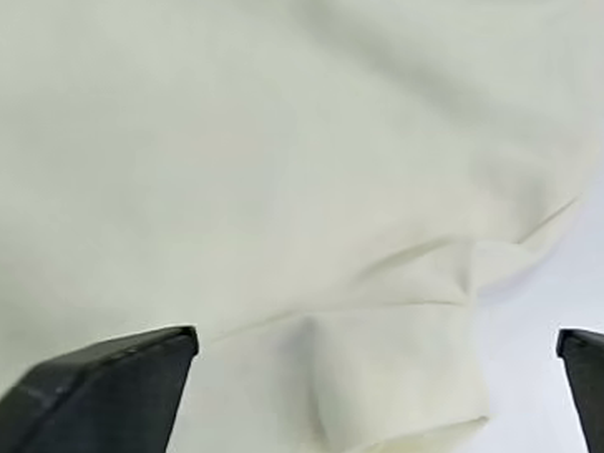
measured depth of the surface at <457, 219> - 17.3 centimetres
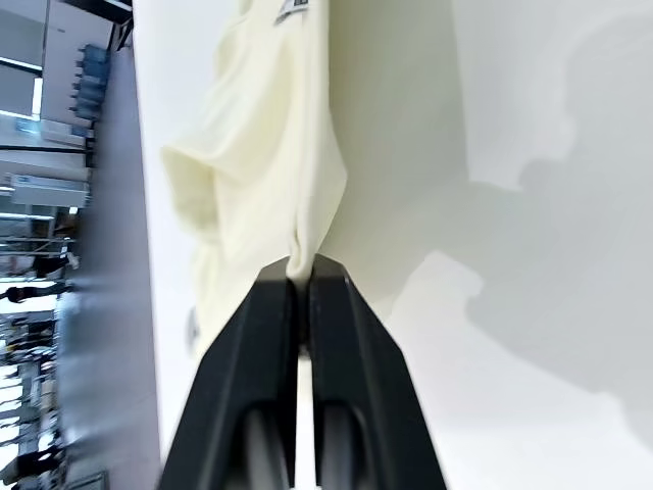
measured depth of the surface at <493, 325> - 12.8 centimetres
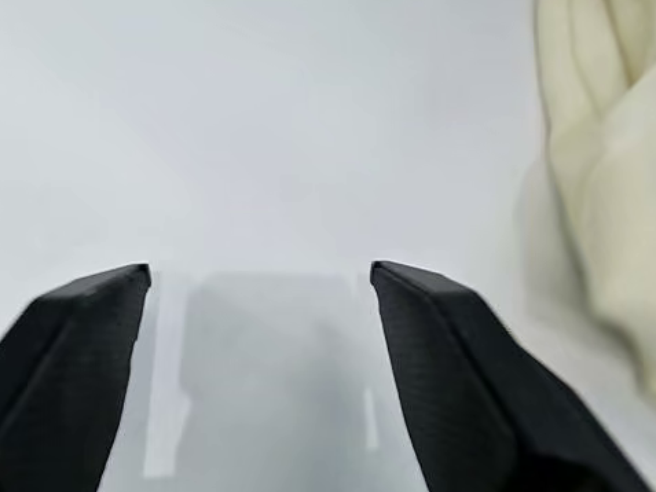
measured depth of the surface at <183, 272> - 11.8 centimetres
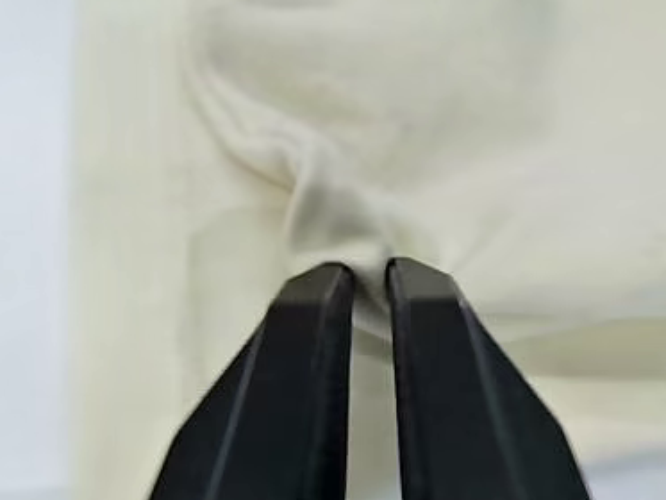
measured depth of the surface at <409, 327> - 7.0 centimetres
